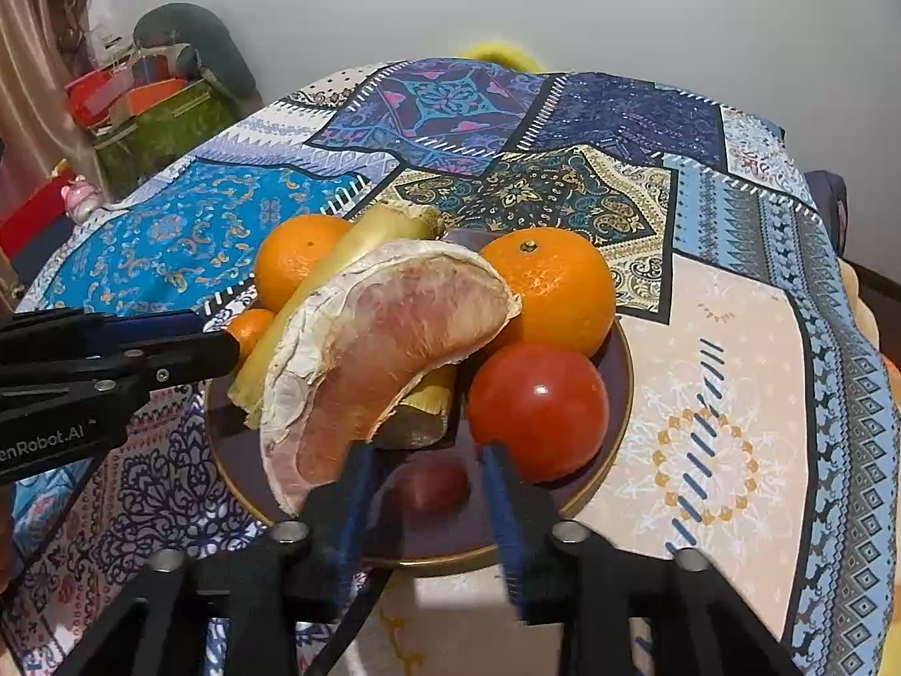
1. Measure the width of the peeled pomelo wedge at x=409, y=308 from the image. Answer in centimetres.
4.4 cm.
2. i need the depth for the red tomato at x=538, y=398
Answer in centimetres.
12.2 cm.
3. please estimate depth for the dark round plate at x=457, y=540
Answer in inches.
4.8 in.
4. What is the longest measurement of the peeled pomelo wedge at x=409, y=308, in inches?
3.6 in.
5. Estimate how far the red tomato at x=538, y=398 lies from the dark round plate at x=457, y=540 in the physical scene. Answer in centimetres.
5.2 cm.
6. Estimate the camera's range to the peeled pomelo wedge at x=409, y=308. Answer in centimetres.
13.0 cm.
